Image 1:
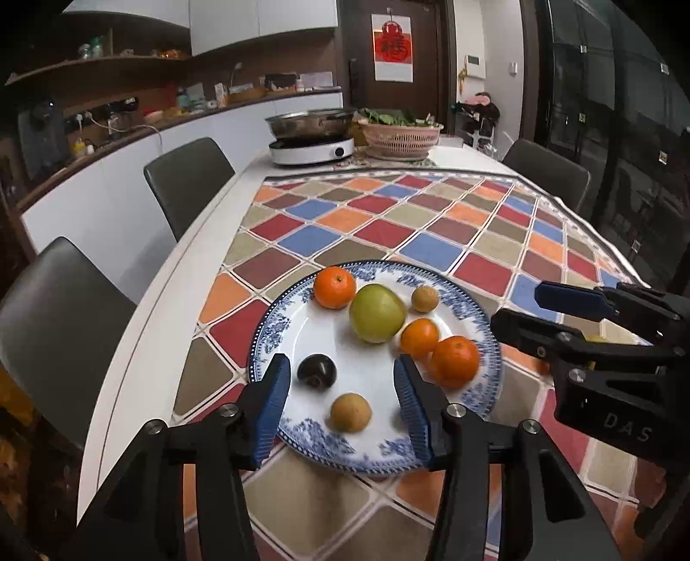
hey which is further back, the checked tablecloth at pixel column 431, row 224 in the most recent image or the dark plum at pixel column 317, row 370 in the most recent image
the checked tablecloth
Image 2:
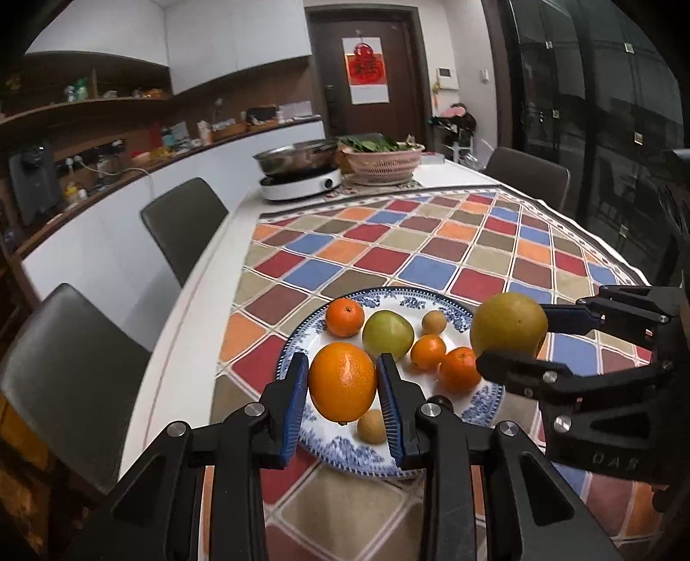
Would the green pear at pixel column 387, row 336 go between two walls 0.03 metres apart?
no
